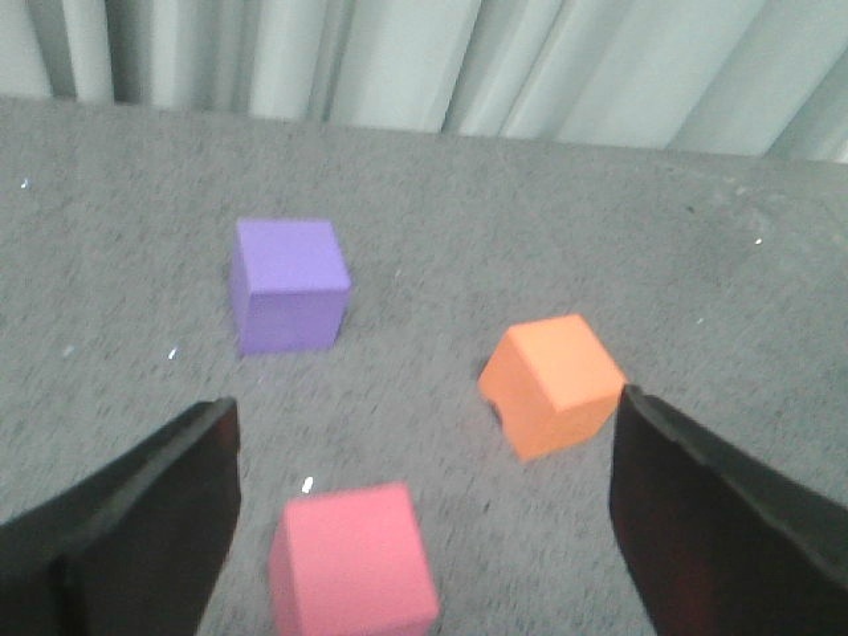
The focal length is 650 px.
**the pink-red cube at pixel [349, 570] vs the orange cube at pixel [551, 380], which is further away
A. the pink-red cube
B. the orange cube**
B. the orange cube

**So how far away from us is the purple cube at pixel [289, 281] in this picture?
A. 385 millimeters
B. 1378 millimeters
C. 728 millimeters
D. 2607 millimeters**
A. 385 millimeters

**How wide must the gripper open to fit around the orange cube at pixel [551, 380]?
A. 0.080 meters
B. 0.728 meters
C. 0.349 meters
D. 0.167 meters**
A. 0.080 meters

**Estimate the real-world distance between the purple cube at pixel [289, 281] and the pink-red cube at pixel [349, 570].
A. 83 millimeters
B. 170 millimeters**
B. 170 millimeters

